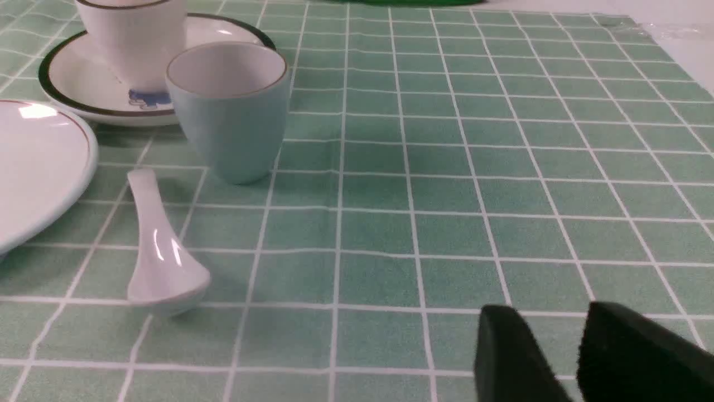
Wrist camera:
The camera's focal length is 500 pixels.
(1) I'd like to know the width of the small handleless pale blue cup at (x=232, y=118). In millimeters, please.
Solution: 67 millimeters
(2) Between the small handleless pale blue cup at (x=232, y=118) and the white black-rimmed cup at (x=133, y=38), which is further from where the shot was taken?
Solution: the white black-rimmed cup
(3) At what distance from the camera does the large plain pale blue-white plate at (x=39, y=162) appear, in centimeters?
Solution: 34.2 centimeters
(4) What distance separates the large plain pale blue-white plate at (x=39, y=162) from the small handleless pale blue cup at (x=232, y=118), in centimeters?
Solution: 14.8 centimeters
